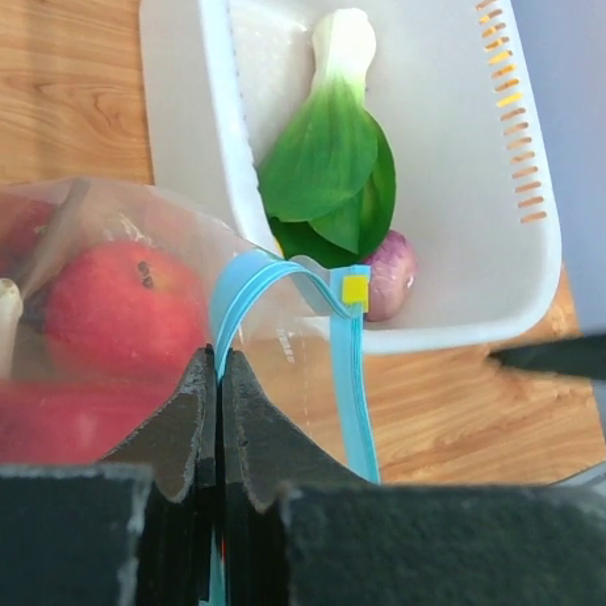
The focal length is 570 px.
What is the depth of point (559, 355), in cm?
16.1
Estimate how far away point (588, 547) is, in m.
0.031
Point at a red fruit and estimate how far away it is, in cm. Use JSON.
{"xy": [124, 329], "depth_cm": 23.0}
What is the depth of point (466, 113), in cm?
48.4
